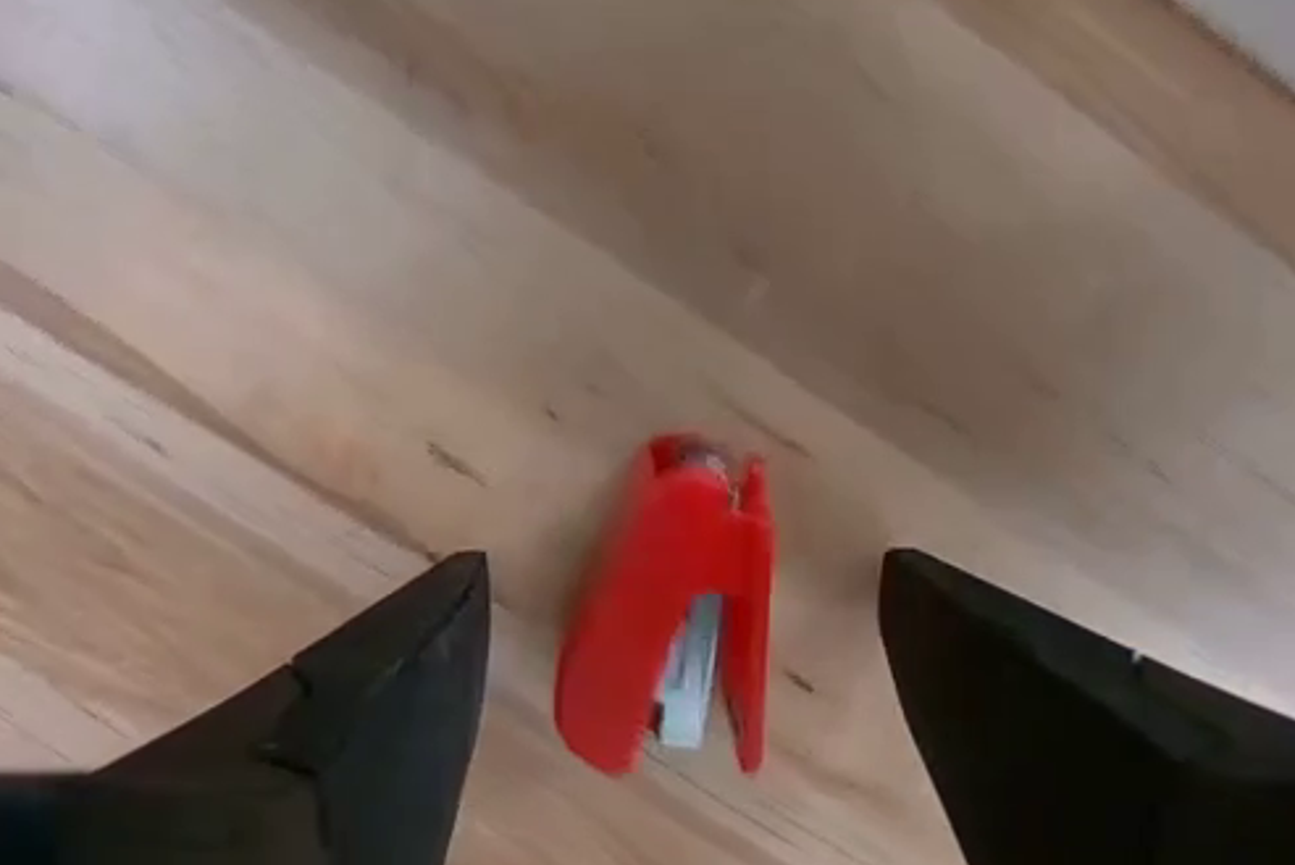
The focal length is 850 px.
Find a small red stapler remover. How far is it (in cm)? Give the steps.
Position in the image: (673, 608)
Opposite edges: (658, 739), (673, 435)
Apparent size = √((673 − 658)² + (739 − 435)²) = 304 px
Actual size ≈ 3.8 cm
Distance = focal length × actual size ÷ apparent size = 850 × 3.8 ÷ 304 = 10.6 cm
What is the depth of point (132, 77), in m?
0.100
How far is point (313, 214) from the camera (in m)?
0.103
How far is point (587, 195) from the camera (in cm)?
10.2
